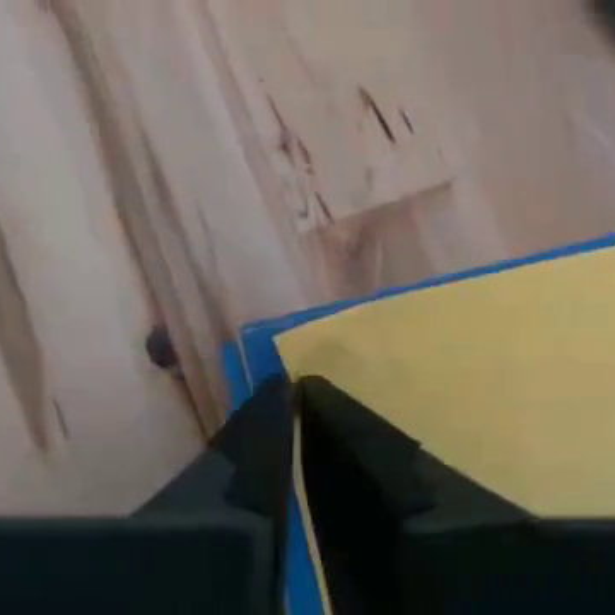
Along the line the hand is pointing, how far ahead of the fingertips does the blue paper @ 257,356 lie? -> 13 millimetres
